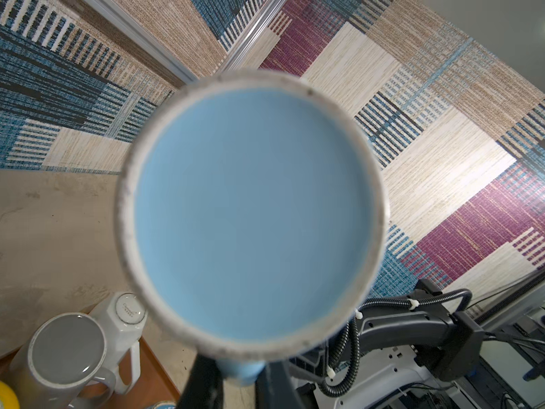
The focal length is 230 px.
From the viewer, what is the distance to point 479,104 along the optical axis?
64.5cm

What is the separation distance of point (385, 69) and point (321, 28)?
21.5cm

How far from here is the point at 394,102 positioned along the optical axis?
67.2 centimetres

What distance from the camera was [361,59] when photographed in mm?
675

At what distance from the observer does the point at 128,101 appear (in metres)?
0.570

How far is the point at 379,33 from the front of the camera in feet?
2.172

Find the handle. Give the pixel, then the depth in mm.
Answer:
[242, 372], 62 mm

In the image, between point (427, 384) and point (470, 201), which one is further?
point (470, 201)

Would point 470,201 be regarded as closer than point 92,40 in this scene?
No

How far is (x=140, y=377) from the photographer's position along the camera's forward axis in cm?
36.9

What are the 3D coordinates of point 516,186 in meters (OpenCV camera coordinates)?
(0.605, -0.042, 0.652)

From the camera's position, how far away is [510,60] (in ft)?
2.037

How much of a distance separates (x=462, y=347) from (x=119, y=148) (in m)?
0.869

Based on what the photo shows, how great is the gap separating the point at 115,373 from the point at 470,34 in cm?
101.0

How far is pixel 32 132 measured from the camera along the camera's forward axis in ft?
1.424

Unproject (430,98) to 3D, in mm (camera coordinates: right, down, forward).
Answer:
(417, -265, 659)

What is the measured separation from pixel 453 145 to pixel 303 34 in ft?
1.667

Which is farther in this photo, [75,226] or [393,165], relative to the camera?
[393,165]
